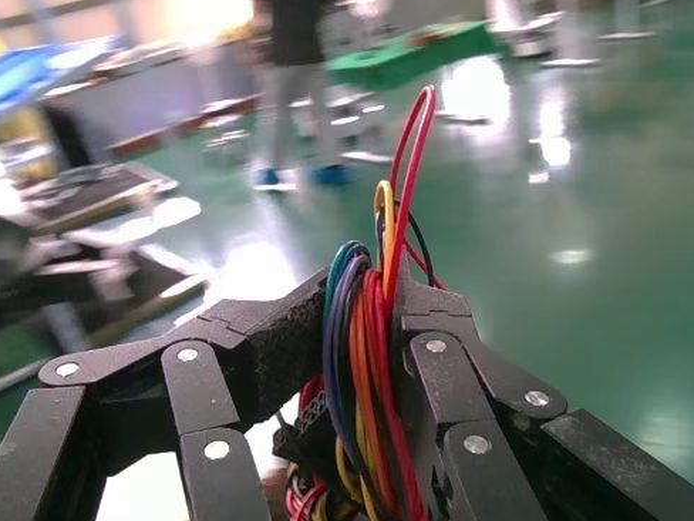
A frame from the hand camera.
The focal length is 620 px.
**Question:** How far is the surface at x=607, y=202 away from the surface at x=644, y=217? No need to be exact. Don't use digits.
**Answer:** nineteen centimetres

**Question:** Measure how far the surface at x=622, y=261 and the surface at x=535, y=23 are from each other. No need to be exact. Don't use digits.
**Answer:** three hundred thirty-six centimetres

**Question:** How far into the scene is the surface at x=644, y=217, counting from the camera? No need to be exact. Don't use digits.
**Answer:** two hundred forty-three centimetres

